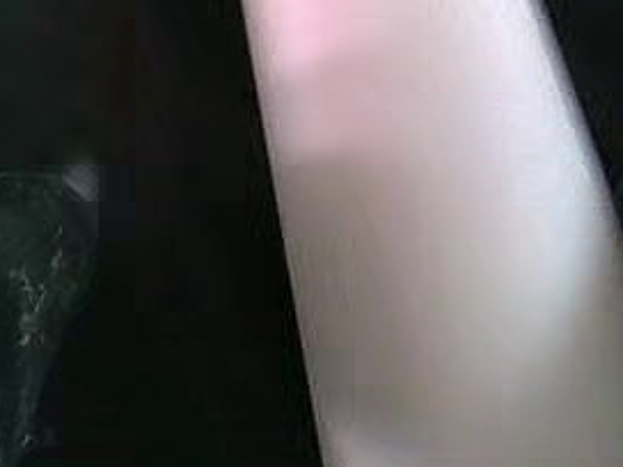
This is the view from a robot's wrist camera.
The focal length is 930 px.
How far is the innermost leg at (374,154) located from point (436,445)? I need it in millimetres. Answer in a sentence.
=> From the innermost leg at (374,154) to point (436,445) it is 26 millimetres.
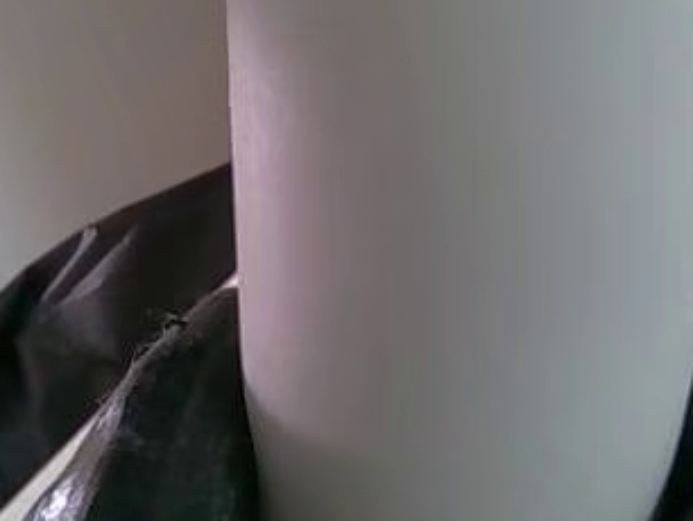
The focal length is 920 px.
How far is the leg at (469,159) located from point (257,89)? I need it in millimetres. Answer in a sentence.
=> From the leg at (469,159) to point (257,89) it is 17 millimetres.
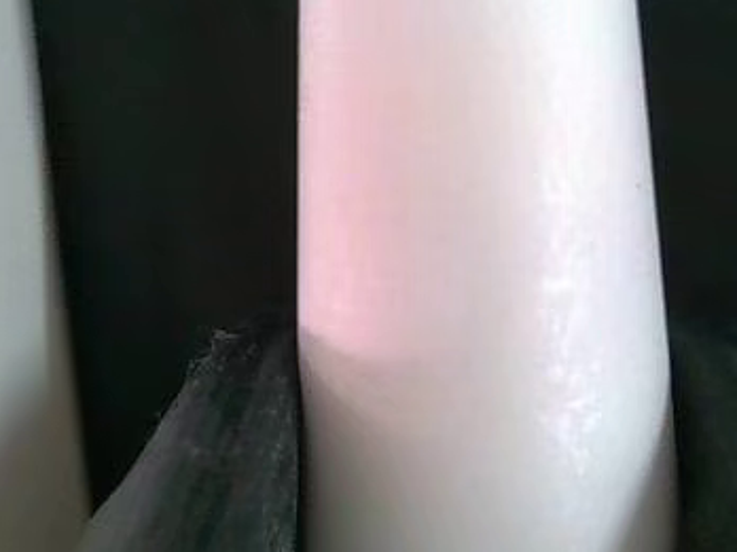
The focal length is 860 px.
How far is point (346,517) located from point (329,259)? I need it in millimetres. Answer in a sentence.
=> From point (346,517) to point (329,259) it is 22 millimetres.
